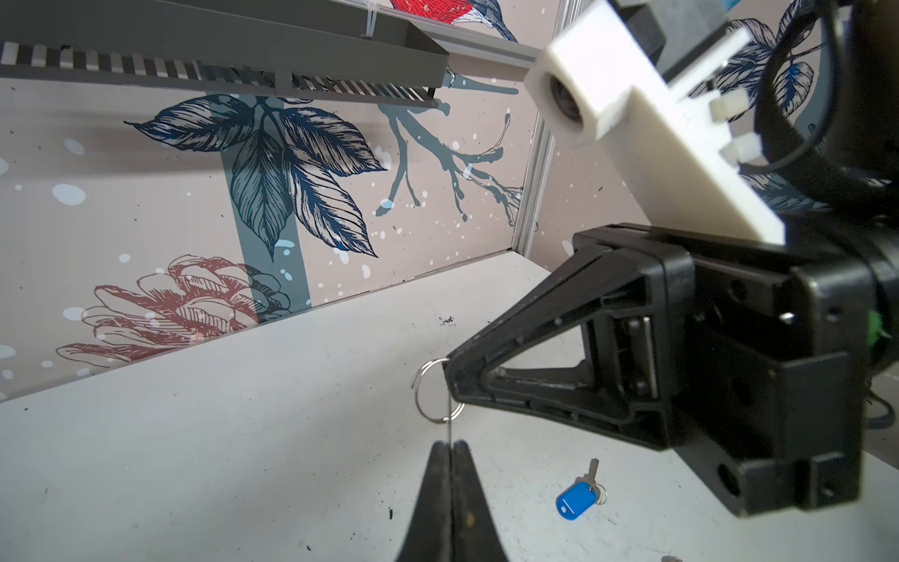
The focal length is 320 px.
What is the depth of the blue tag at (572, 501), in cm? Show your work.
Physical size ≈ 4.3 cm
Edge pixels: (559, 512), (590, 488)
Size in the image = √((590 - 559)² + (512 - 488)²) = 39 px
Depth = focal length · physical size / size in the image = 320 · 4.3 / 39 = 35.3 cm
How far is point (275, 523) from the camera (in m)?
0.290
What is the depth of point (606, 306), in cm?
10.5
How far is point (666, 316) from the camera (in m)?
0.099
